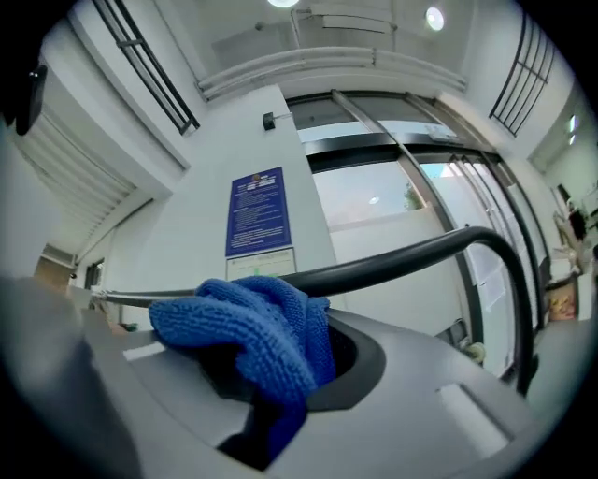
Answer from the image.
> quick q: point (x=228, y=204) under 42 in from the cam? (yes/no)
Yes
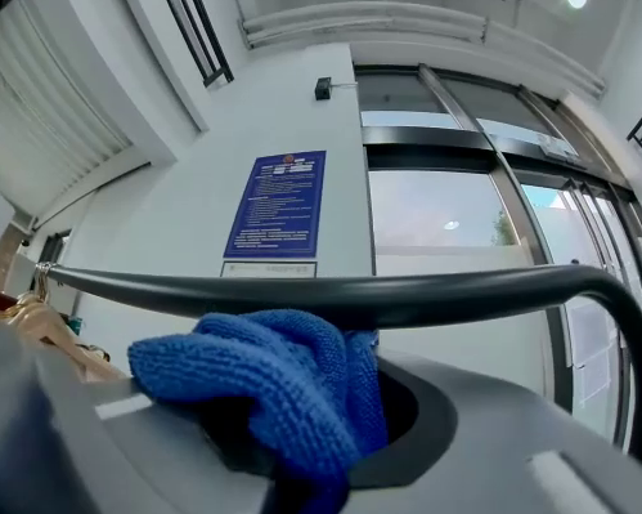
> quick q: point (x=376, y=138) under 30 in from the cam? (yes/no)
No
